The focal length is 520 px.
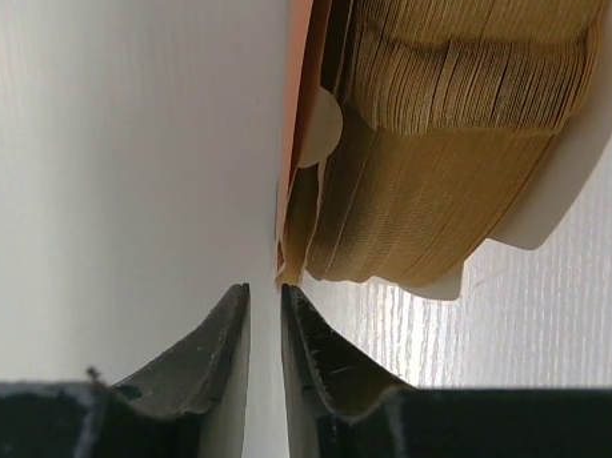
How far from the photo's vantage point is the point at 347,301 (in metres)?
0.223

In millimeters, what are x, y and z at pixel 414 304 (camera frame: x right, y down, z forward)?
(45, 32, 223)

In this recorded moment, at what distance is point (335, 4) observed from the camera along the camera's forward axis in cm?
10.0

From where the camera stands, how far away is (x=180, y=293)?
8.86 inches

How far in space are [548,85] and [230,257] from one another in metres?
0.148

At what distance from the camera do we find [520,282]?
220 millimetres

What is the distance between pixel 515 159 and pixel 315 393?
0.230ft

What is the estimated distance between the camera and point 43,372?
0.767 ft

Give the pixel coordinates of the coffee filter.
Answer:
(302, 224)

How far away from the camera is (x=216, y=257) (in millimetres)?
222

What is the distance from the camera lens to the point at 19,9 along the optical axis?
0.677 feet

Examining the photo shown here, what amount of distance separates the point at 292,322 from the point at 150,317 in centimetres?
13.6

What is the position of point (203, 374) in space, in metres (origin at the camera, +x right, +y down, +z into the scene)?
(-0.016, 0.023, 0.082)

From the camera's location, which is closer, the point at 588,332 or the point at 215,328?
the point at 215,328

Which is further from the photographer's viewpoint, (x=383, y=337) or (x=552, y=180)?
(x=383, y=337)

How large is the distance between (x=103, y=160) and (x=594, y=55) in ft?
0.593

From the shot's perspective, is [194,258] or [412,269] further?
[194,258]

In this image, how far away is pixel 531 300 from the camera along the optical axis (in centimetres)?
22.1
